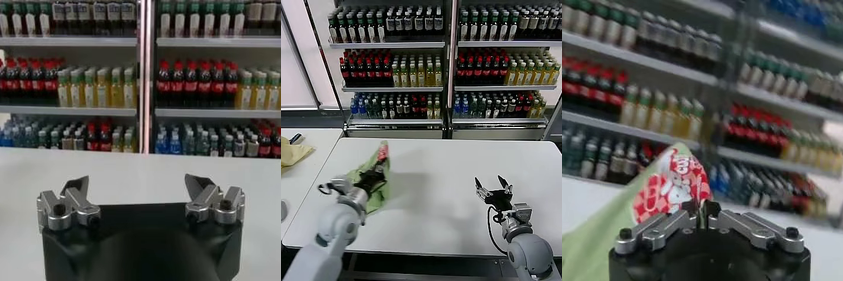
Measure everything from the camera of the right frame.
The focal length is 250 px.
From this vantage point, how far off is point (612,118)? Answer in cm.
~126.8 centimetres
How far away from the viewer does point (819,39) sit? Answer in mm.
~1480 millimetres
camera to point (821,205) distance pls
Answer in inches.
~65.1 inches
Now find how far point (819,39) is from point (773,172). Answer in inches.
~34.4 inches
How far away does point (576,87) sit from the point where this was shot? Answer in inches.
~46.0 inches
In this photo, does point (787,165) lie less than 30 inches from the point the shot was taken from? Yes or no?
no
